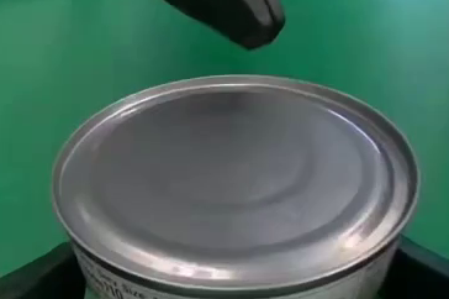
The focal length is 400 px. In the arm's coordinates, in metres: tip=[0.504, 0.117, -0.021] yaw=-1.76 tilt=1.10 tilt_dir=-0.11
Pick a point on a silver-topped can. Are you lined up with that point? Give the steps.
Silver-topped can: at (237, 179)
Going straight down, the gripper lands at: (230, 257)
Offset right in the picture ≈ 0.004 m
Offset up in the picture ≈ 0.000 m
Picture right, in the arm's axes = (cos(yaw), sin(yaw)) = (cos(-1.76), sin(-1.76)) = (-0.188, -0.982)
Picture up, in the arm's axes = (-sin(yaw), cos(yaw)) = (0.982, -0.188)
Move = offset right · picture right + offset up · picture up = 0.004 · (-0.188, -0.982) + 0.000 · (0.982, -0.188) = (-0.001, -0.004) m
Goal = tip + move = (0.504, 0.117) + (-0.001, -0.004) = (0.503, 0.113) m
Distance to move = √((-0.001)² + (-0.004)²) = 0.004 m
Lined up (within 0.02 m)? 0.004 < 0.02, so yes
